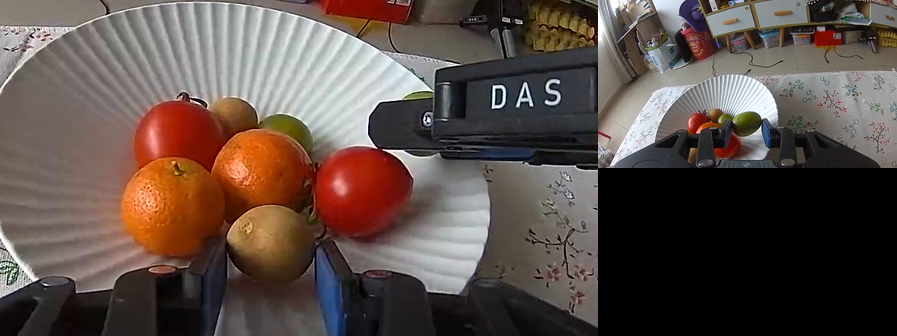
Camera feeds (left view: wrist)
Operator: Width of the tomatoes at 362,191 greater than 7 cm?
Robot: no
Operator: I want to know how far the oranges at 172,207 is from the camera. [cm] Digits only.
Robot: 15.8
